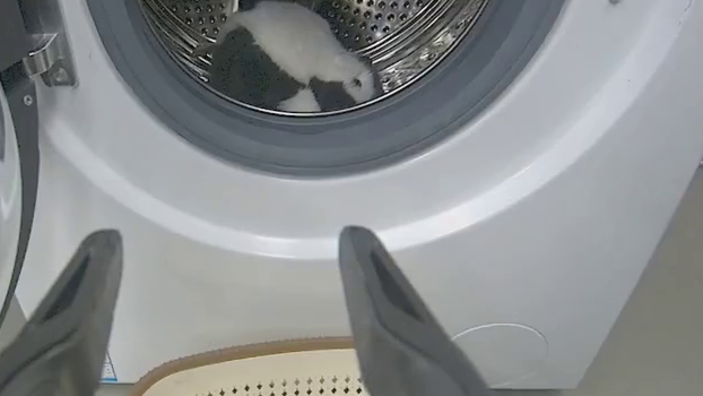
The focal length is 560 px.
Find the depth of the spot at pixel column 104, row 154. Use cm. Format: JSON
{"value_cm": 44.4}

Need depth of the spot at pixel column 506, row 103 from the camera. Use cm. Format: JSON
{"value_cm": 46.2}

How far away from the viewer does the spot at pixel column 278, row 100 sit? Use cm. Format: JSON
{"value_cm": 62.9}

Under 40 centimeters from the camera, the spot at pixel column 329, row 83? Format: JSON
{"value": false}

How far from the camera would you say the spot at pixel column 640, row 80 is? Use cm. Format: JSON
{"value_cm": 44.4}

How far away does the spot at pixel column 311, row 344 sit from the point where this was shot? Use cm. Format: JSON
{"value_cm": 53.8}

